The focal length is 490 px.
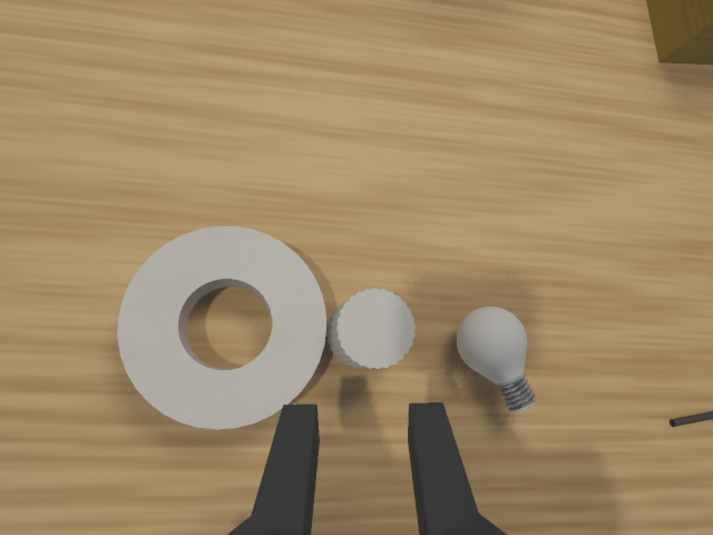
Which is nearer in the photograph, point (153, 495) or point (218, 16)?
point (153, 495)

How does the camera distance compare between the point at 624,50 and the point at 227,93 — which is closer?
the point at 227,93

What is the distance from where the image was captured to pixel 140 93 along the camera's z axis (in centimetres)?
20.2

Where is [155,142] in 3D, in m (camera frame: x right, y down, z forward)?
(-0.081, -0.051, 0.199)

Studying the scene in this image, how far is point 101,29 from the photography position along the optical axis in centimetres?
20.4

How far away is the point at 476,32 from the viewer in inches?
9.34

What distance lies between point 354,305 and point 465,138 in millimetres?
104

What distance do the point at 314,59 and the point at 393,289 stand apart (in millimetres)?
108

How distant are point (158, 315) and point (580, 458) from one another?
0.582 ft

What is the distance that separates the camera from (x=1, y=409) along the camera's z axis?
17.2cm

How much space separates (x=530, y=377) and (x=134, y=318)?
0.158 meters

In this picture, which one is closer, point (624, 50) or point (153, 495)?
point (153, 495)

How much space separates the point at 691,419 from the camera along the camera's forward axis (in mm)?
215

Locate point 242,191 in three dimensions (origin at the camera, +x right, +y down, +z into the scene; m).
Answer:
(-0.047, -0.031, 0.202)

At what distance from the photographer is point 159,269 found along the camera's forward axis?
0.563 ft

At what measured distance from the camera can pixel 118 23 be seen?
0.675 feet

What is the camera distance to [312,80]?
0.217 m
